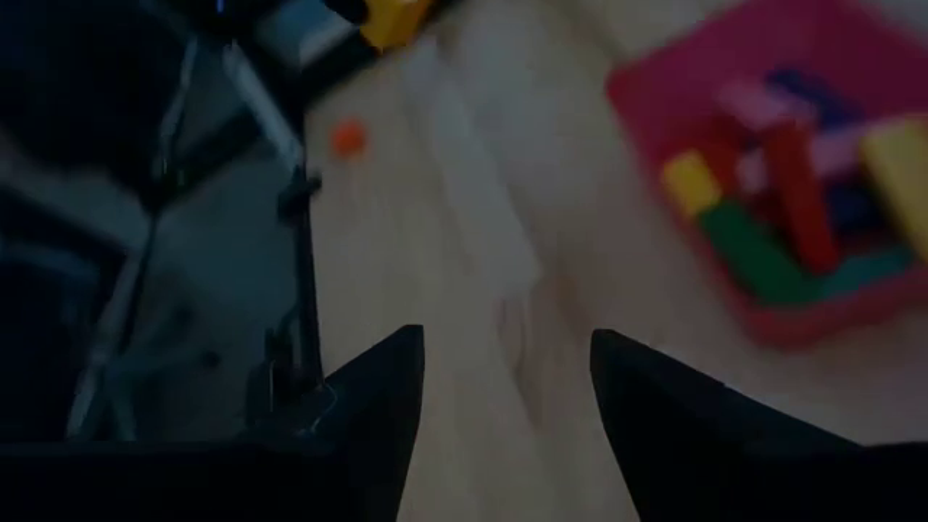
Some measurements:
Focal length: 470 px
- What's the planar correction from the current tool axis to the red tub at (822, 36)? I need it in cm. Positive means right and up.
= 19, 8
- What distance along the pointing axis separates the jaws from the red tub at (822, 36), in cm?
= 20
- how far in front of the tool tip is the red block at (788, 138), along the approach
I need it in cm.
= 14
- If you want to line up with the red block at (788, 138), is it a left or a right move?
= right
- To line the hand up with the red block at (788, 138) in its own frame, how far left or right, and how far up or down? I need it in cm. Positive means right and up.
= 14, 3
